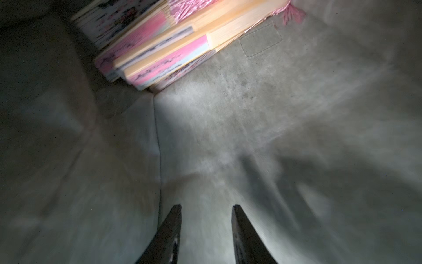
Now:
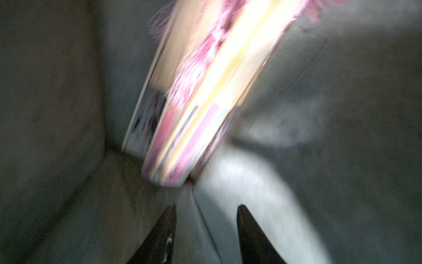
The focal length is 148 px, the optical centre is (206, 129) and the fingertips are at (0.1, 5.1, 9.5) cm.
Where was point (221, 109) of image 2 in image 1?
[206, 44]
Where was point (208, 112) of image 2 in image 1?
[197, 39]
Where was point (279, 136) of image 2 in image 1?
[235, 81]
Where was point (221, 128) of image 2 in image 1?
[195, 60]
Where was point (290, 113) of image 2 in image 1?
[247, 71]
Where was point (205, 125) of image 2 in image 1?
[189, 49]
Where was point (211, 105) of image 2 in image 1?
[202, 35]
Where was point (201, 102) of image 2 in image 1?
[196, 27]
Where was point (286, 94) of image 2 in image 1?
[250, 59]
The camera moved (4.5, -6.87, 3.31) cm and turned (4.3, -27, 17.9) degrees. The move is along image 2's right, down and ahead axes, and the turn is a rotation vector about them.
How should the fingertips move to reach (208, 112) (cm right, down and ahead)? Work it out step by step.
Same point in image 1: (197, 39)
Lens distortion: small, but non-square pixels can throw off triangulation
Depth by eye: about 14.7 cm
Right of the camera = (x - centre x) * depth / focal length = (208 - 206) * 14.7 / 148 = 0.2 cm
Down from the camera = (y - centre y) * depth / focal length = (112 - 129) * 14.7 / 148 = -1.7 cm
Offset = (right, down, depth) - fingertips = (0.2, -1.7, 14.7) - (0.1, 5.1, 9.5) = (0.1, -6.8, 5.2) cm
Between the fingers? no
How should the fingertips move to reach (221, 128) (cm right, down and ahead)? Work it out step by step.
Same point in image 1: (195, 60)
Lens distortion: small, but non-square pixels can throw off triangulation
Depth by eye: about 16.4 cm
Right of the camera = (x - centre x) * depth / focal length = (221 - 206) * 16.4 / 148 = 1.7 cm
Down from the camera = (y - centre y) * depth / focal length = (128 - 129) * 16.4 / 148 = -0.1 cm
Offset = (right, down, depth) - fingertips = (1.7, -0.1, 16.4) - (0.1, 5.1, 9.5) = (1.6, -5.2, 6.9) cm
Between the fingers? no
